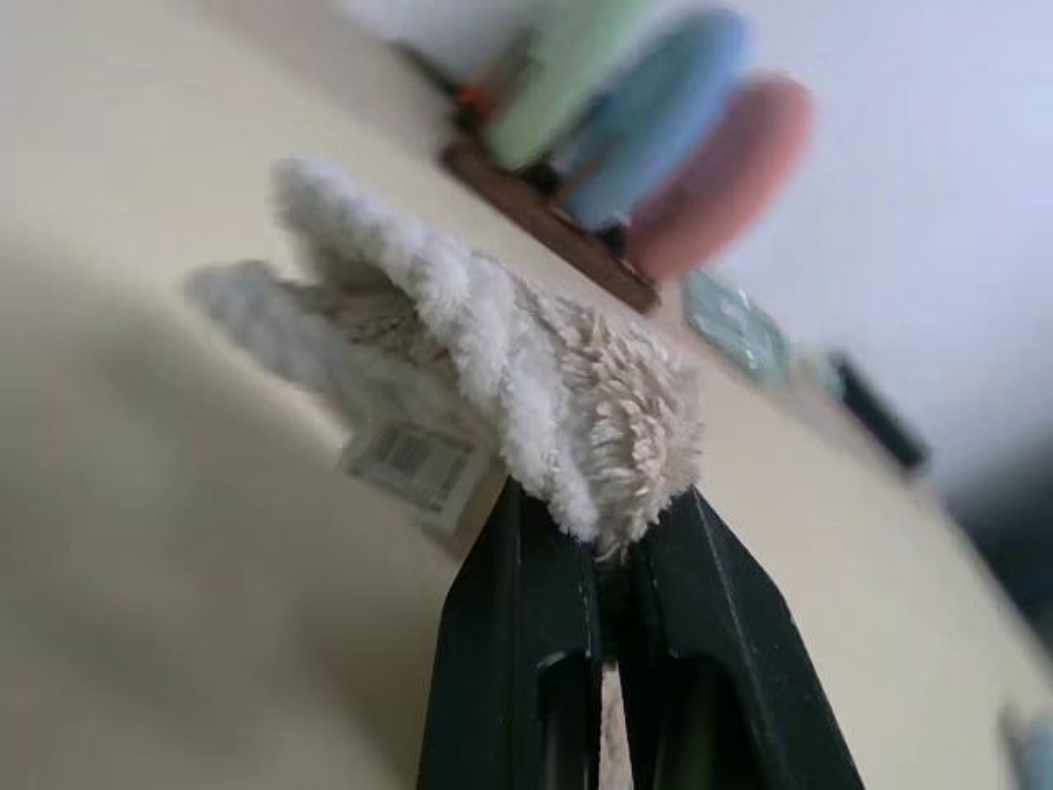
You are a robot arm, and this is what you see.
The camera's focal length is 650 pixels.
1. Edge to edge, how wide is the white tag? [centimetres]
1.1
